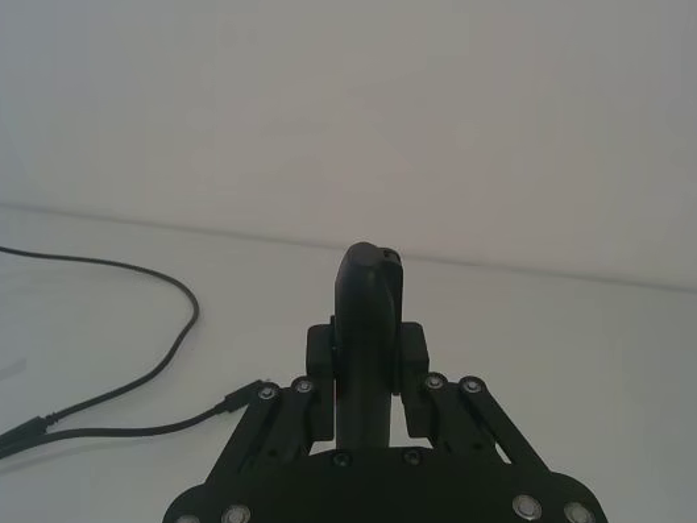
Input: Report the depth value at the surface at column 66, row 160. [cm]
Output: 62.9cm
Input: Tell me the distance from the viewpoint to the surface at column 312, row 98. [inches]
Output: 20.6in
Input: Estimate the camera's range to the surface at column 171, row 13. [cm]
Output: 51.4cm
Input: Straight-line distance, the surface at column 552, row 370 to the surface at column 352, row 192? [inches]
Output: 11.0in
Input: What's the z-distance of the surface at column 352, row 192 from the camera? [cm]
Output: 56.8cm
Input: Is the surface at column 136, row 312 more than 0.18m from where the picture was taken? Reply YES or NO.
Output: YES
